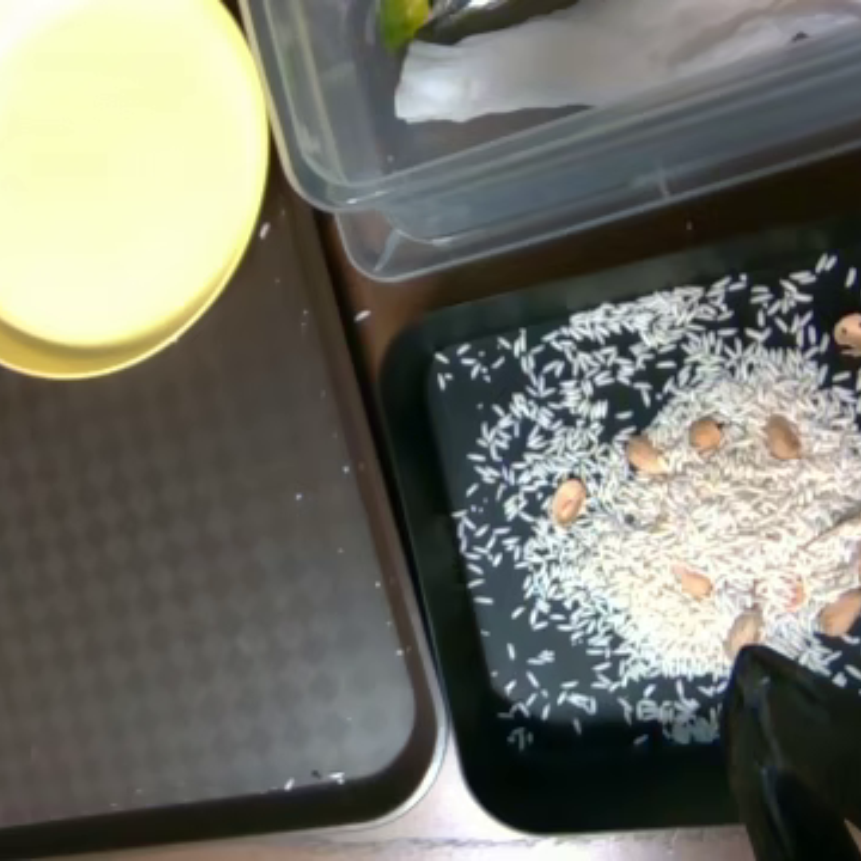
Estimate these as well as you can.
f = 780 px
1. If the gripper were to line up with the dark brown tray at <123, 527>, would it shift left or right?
Left!
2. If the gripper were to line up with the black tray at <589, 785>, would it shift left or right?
Right!
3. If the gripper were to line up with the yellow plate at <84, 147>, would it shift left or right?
Left!
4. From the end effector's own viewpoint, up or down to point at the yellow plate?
It has to go up to point at the yellow plate.
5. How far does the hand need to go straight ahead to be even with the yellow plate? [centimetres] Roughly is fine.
That'd be 30 cm.
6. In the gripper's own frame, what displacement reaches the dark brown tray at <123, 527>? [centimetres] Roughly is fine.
In the end effector's own frame, reaching the dark brown tray at <123, 527> takes a move of 10 cm to the left, 12 cm down and 23 cm forward.
